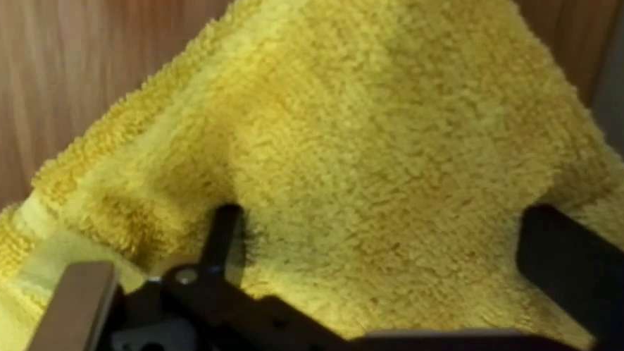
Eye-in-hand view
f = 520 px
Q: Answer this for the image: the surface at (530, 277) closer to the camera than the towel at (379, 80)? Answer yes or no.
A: No.
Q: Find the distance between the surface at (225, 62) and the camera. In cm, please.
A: The camera is 13.3 cm from the surface at (225, 62).
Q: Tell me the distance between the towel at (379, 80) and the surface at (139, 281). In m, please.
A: The distance is about 0.083 m.
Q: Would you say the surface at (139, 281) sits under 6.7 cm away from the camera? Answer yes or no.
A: No.
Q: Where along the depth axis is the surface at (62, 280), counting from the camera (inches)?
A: Depth: 4.3 in.
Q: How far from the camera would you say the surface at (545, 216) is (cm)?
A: The depth is 14.7 cm.
